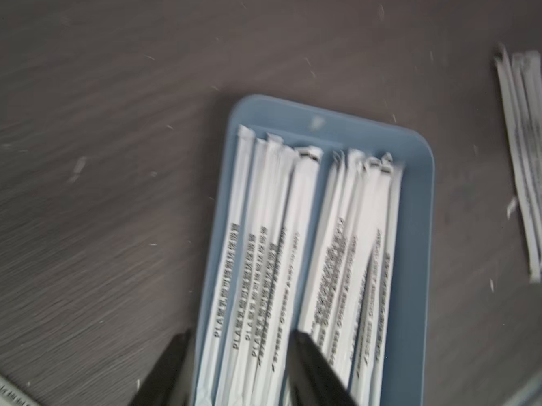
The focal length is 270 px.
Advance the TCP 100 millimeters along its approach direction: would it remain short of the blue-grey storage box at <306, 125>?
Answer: yes
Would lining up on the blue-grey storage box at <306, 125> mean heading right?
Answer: yes
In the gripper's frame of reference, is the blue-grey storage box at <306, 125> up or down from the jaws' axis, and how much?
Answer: 34 millimeters up
